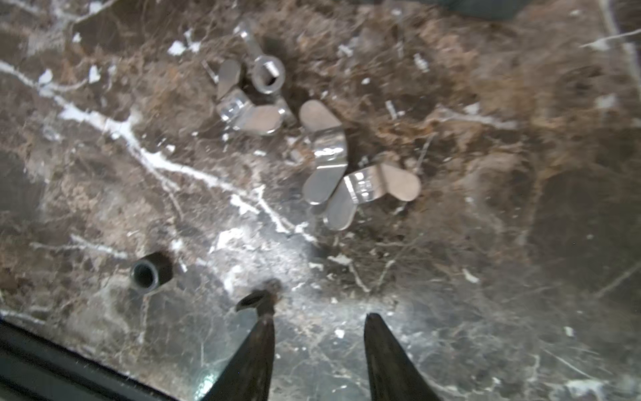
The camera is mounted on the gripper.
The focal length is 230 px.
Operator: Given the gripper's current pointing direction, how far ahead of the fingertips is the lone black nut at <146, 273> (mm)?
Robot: approx. 51 millimeters
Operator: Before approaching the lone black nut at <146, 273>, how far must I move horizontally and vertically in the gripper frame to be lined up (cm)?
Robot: left: 11.3 centimeters; down: 2.0 centimeters
